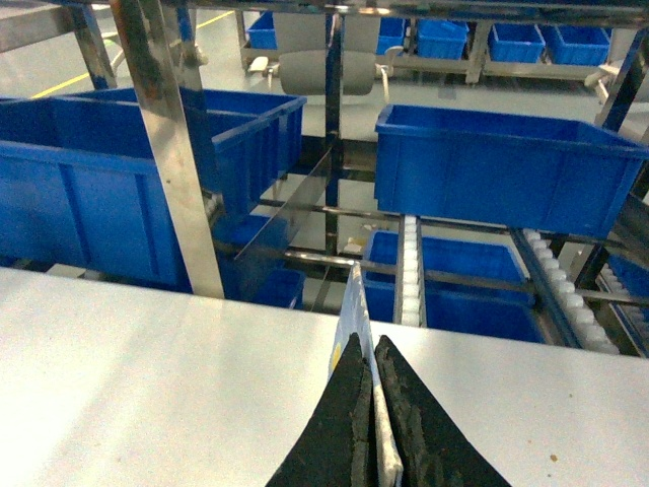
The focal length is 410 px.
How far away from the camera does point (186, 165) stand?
342 mm

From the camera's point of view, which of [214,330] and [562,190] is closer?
[214,330]

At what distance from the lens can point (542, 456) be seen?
0.313 m

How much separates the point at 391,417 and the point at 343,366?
1.4 cm

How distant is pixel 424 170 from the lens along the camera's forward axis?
0.751 metres

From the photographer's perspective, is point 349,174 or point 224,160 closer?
point 224,160

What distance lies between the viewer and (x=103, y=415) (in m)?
0.335

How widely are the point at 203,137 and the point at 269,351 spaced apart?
0.663 feet

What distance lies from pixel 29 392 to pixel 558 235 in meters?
0.878

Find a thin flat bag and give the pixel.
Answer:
(355, 305)

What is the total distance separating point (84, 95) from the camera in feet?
2.926

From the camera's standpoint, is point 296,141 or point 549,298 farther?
point 296,141

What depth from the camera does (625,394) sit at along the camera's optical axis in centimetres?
35.7

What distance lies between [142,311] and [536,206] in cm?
67.9

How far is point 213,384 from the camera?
0.359 meters

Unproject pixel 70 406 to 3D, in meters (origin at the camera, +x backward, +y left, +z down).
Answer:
(-0.341, 0.223, 0.132)

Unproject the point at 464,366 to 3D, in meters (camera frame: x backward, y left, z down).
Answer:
(-0.377, -0.120, 0.108)

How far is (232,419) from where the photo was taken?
1.093 feet
